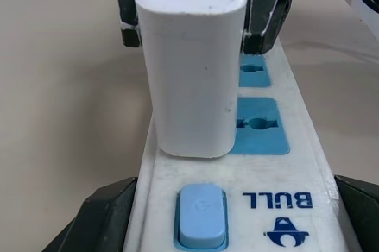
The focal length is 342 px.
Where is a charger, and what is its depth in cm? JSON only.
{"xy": [192, 52], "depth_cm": 7.5}
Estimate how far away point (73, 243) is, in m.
0.07
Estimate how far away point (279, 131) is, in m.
0.11
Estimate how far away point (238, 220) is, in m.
0.09
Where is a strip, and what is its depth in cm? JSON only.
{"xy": [288, 240], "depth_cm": 8.1}
